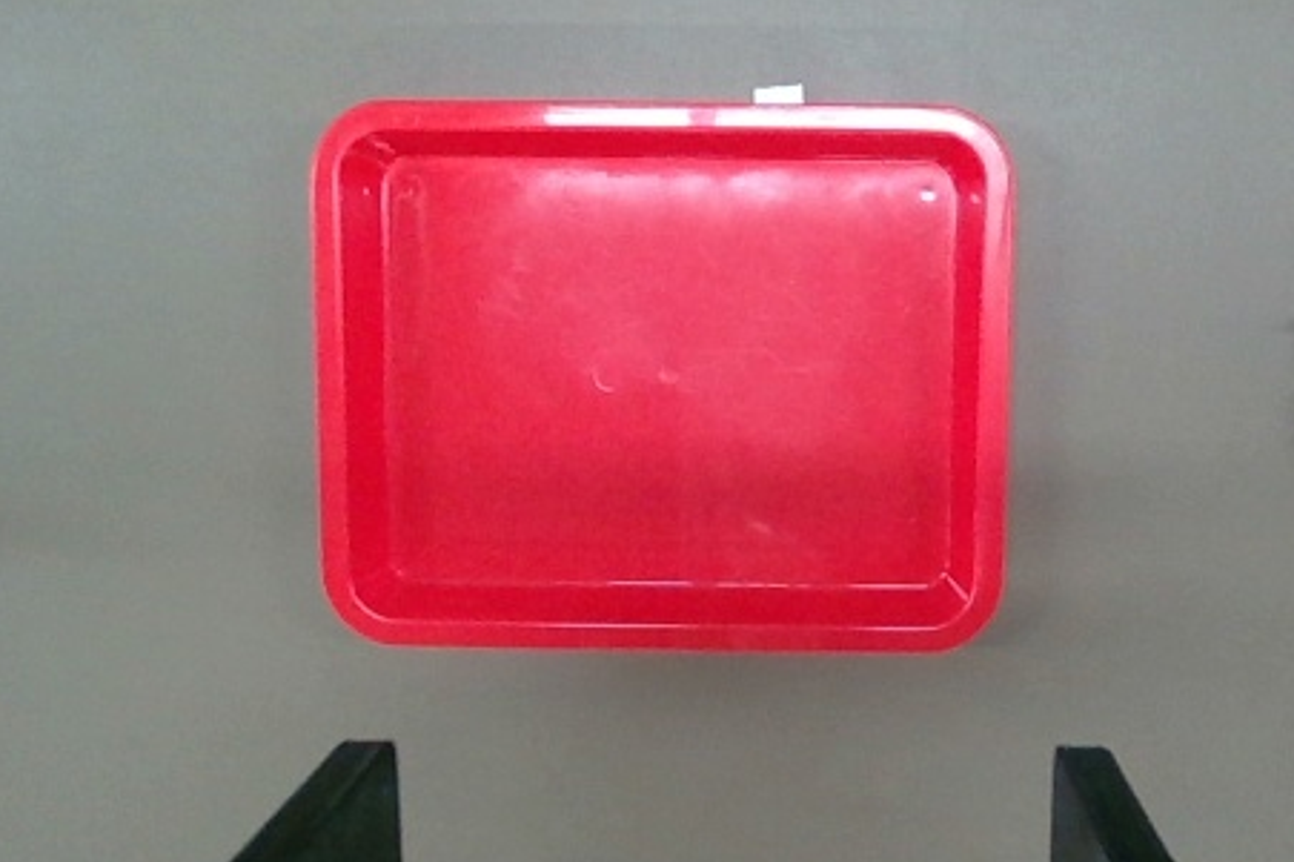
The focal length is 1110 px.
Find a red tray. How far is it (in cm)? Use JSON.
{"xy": [662, 410], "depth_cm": 55.8}
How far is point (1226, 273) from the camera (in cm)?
55.3
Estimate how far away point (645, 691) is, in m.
0.572
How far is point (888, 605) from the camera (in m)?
0.556
